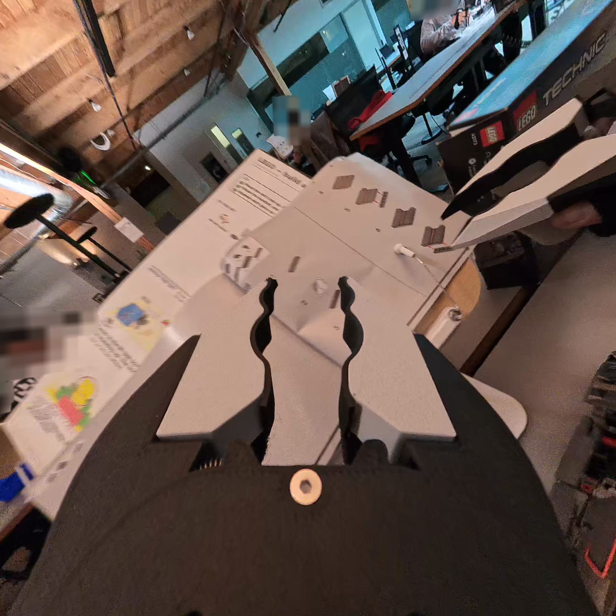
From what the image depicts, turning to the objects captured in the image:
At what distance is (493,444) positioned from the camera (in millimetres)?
60

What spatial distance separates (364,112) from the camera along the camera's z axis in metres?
2.675

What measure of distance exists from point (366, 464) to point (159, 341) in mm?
255

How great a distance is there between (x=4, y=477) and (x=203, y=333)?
6.975ft

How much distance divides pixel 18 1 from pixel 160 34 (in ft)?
6.957

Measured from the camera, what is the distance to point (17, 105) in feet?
11.227

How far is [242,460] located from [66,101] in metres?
5.922

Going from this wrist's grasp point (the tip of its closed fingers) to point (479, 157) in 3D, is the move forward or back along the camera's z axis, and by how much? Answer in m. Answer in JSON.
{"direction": "forward", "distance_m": 0.154}

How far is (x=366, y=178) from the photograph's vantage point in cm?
32.0

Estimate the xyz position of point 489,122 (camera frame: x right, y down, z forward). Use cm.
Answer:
(19.5, -20.0, 27.8)

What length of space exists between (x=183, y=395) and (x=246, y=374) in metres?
0.018

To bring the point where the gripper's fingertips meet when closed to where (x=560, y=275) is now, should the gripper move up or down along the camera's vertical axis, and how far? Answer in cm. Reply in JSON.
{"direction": "up", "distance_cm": 3.3}

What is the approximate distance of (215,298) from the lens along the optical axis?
25.9 cm

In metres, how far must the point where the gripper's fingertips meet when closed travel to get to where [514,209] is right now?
0.150

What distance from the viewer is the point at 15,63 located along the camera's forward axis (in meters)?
2.684

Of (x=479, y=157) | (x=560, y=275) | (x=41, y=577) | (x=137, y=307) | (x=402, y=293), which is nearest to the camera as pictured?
(x=41, y=577)

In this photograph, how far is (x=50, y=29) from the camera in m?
2.731

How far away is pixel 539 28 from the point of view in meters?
2.116

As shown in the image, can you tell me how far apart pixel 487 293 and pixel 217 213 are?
1.457ft

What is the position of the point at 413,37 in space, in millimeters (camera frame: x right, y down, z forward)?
(1193, -3055, 2917)

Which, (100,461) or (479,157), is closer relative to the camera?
(100,461)

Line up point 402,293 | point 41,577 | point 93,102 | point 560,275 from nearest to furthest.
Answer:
point 41,577 → point 402,293 → point 560,275 → point 93,102

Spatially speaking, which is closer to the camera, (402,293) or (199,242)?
(402,293)

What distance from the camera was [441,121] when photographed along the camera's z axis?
312.7 cm

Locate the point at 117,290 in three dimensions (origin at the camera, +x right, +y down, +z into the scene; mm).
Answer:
(-217, -20, 294)

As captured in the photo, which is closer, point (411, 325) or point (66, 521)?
point (66, 521)

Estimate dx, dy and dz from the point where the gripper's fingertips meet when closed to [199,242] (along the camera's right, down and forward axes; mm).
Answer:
(-128, -62, 153)
